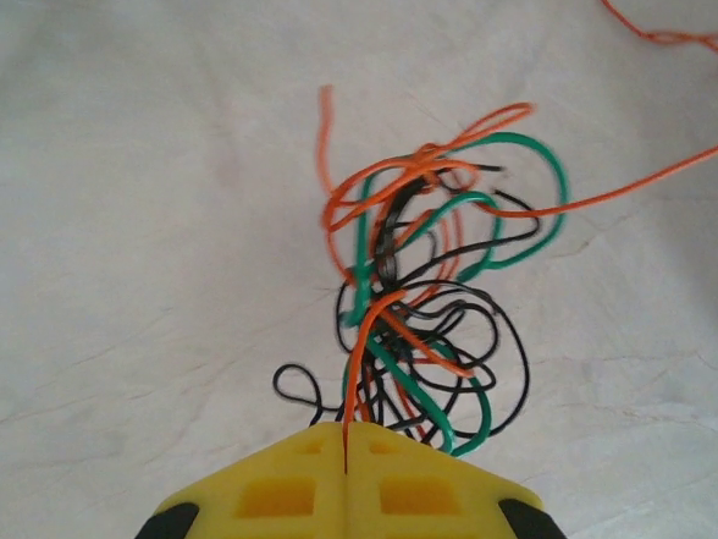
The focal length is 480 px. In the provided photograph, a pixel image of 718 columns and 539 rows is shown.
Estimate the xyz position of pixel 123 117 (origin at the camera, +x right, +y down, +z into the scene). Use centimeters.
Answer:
(-9.4, -6.1, 18.8)

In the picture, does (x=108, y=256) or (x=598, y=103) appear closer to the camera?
(x=108, y=256)

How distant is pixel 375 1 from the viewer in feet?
0.677

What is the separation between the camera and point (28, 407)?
18.9 centimetres

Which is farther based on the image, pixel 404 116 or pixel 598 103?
pixel 598 103

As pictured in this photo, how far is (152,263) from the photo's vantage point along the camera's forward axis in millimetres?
195

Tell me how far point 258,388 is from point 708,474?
247 mm

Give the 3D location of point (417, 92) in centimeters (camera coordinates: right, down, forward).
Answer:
(2.6, -7.9, 21.3)

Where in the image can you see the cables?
(429, 304)

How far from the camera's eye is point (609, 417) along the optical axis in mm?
248

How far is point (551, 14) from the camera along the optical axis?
0.224 m

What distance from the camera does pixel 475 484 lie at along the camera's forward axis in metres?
0.068

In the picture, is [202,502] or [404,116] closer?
[202,502]

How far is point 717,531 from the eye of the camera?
268mm

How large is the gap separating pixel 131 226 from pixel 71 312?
0.042m

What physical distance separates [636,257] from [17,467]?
297 millimetres

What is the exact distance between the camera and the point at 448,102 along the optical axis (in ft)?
0.712

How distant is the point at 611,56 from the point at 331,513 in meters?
0.251
